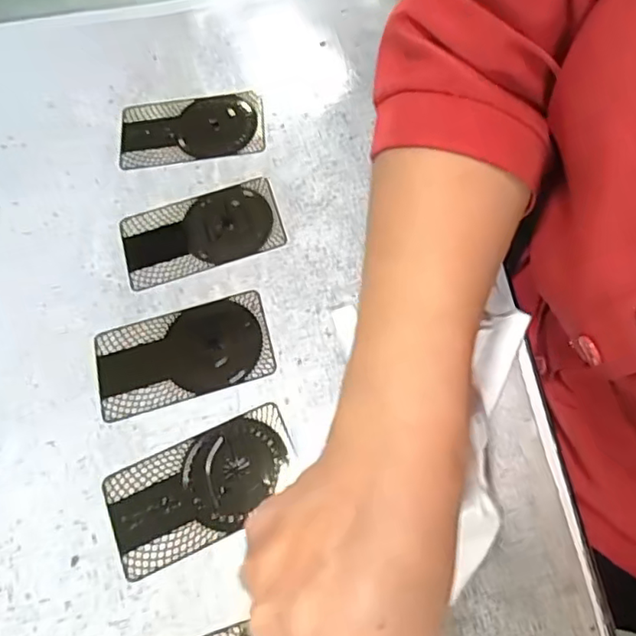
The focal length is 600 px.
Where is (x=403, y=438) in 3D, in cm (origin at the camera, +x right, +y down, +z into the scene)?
(3.0, 4.1, 20.2)

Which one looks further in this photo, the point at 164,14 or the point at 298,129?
the point at 164,14

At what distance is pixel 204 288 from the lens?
328 millimetres

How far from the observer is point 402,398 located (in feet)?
0.68

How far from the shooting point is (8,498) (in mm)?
298

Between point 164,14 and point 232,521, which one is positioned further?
point 164,14

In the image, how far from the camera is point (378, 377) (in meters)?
0.21

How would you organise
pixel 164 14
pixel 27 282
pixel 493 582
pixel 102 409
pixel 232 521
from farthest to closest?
pixel 164 14
pixel 27 282
pixel 102 409
pixel 232 521
pixel 493 582

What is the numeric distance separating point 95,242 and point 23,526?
149 millimetres

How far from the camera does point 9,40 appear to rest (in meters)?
0.43

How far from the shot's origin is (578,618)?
24.0 cm

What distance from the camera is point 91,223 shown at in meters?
0.36

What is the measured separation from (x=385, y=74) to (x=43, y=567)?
264mm

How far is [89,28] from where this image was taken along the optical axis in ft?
1.39

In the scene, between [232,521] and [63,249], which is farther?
[63,249]

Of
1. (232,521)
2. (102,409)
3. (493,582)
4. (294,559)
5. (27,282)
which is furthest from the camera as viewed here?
(27,282)

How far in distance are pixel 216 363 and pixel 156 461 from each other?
0.172 feet

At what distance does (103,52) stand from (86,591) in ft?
1.07

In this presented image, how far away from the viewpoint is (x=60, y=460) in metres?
0.30

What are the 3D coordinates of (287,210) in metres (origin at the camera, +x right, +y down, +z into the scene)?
(-0.016, -0.061, 0.340)

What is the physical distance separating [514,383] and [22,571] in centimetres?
23.6

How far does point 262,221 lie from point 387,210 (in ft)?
0.38

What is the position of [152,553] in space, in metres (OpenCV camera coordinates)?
(-0.071, 0.103, 0.277)
